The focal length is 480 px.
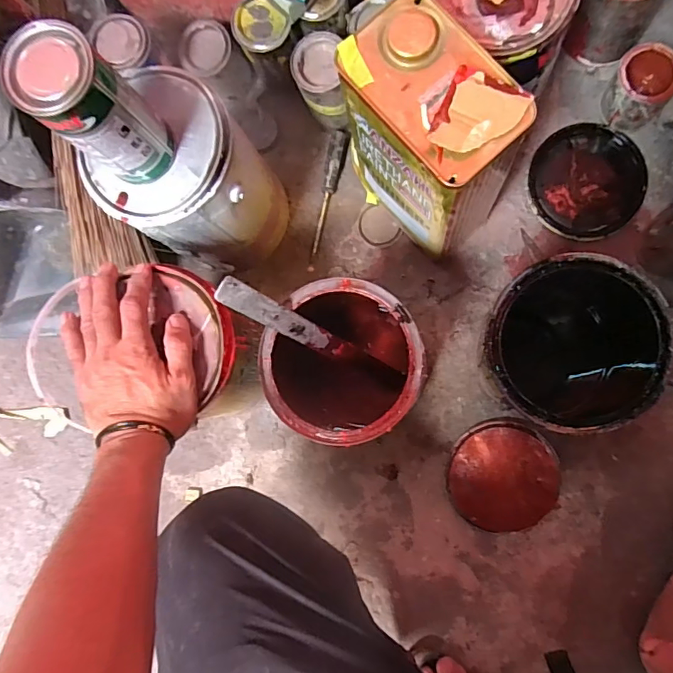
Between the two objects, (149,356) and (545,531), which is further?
(545,531)

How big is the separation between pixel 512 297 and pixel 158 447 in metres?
0.348

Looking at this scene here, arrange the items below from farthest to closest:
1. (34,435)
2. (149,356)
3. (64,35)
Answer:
1. (34,435)
2. (149,356)
3. (64,35)

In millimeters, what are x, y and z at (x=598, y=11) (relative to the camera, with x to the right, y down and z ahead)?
(311, -380, 559)

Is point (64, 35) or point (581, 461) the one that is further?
point (581, 461)

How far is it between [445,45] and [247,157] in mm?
237

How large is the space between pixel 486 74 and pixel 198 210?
0.301 m

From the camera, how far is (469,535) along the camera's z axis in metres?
0.609

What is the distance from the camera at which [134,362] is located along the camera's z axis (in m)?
0.452

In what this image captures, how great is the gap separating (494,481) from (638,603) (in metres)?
0.233

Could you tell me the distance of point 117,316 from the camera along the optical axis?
0.468m

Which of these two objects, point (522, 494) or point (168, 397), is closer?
point (168, 397)

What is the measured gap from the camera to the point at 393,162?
1.559 feet

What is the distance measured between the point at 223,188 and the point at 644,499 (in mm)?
624

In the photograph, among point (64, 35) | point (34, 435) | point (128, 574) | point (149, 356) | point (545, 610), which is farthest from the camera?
point (34, 435)

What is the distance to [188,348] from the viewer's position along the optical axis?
47.2 centimetres

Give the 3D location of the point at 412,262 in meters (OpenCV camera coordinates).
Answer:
(0.109, -0.100, 0.659)

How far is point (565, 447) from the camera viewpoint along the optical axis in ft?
1.950

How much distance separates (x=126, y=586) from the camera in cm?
27.9

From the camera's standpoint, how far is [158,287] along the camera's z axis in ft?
1.636

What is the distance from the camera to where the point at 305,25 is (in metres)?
0.615

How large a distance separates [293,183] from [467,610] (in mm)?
626

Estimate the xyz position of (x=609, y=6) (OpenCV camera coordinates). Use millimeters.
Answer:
(316, -378, 545)
